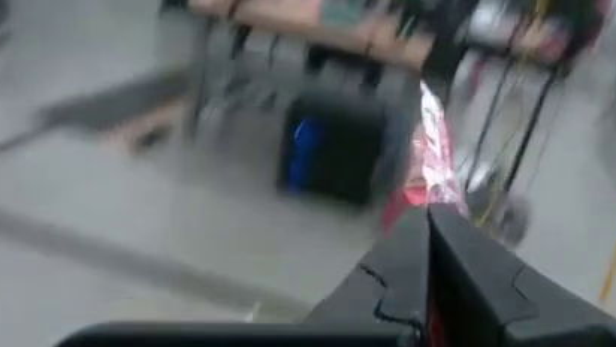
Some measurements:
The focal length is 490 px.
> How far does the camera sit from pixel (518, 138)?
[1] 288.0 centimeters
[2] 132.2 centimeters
1
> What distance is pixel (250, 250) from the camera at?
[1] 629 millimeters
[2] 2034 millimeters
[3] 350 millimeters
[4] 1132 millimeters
2
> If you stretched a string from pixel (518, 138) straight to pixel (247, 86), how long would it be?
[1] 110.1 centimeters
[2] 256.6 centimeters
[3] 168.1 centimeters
3
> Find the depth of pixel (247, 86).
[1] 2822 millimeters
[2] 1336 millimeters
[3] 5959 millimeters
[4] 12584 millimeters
1
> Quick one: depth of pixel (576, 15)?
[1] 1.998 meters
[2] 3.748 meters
1
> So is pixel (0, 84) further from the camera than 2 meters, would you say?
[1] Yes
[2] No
1
